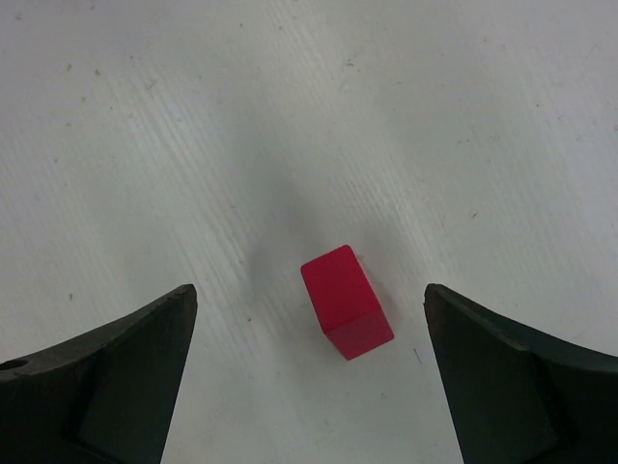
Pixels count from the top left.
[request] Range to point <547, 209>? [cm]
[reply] about 19.7 cm
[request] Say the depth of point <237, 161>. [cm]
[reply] about 20.0 cm
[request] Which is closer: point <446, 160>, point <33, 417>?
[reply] point <33, 417>
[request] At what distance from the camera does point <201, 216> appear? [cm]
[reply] about 20.3 cm
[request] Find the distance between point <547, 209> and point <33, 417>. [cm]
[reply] about 22.0 cm
